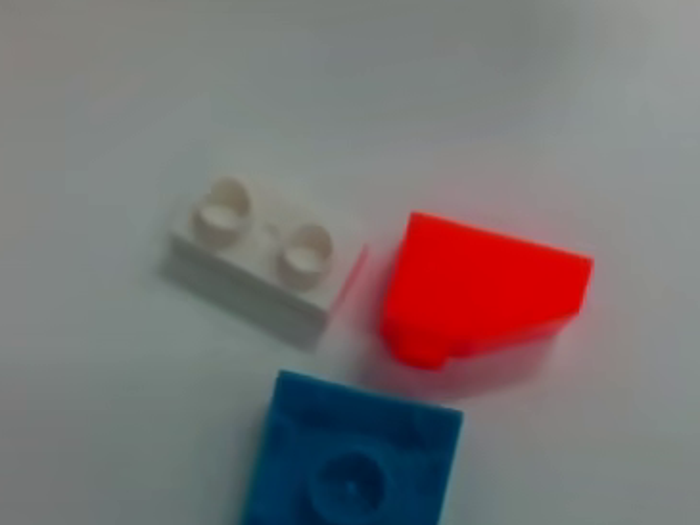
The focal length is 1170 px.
<question>Estimate the red block seen at column 472, row 292's real width, not how big it looks in the image. [cm] Number only.</question>
<answer>2.0</answer>
<question>From this photo, how wide is the small white block seen at column 288, row 253 (cm)? Number only.</question>
<answer>1.7</answer>
<question>Could you tell me how long the small white block seen at column 288, row 253 is in the real world (cm)? Number only.</question>
<answer>3.0</answer>
<question>Need to know how long the red block seen at column 472, row 292 is before moving on. [cm] Number only.</question>
<answer>2.9</answer>
<question>Could you estimate how far the red block seen at column 472, row 292 is from the camera (cm)? Number only.</question>
<answer>19.0</answer>
